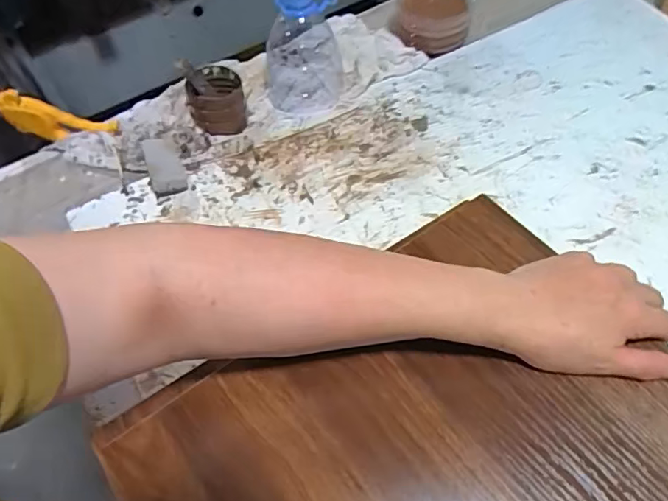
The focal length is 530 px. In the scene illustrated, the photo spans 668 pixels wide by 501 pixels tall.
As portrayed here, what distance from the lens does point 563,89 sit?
2.223ft

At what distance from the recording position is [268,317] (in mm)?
282

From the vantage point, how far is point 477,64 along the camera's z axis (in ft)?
2.33

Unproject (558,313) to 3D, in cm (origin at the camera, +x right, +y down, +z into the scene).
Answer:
(13.7, 3.9, 31.1)

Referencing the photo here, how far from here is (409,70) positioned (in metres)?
0.71

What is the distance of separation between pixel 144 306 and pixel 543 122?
54.9 centimetres

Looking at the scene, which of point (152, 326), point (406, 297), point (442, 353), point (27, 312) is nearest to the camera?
point (27, 312)

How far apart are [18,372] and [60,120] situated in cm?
56.6

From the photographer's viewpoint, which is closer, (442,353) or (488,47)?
(442,353)

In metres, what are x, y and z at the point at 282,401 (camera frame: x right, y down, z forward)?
(-0.032, 0.096, 0.330)

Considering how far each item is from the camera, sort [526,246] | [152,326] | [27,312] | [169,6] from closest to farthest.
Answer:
1. [27,312]
2. [152,326]
3. [526,246]
4. [169,6]

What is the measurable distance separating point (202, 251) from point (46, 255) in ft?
0.22

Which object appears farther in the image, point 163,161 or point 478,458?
point 163,161

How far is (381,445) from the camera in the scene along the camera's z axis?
0.31m

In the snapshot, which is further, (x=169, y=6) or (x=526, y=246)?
(x=169, y=6)

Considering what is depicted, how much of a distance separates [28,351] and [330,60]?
1.880ft

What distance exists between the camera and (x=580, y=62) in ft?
2.29

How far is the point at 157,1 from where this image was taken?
1.68m

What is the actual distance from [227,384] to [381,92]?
476 mm

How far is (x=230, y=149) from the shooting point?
0.65 meters

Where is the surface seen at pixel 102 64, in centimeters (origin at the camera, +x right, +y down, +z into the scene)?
(-69.2, -55.2, 169.3)

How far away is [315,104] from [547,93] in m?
0.29

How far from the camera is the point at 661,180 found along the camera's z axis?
1.917 feet
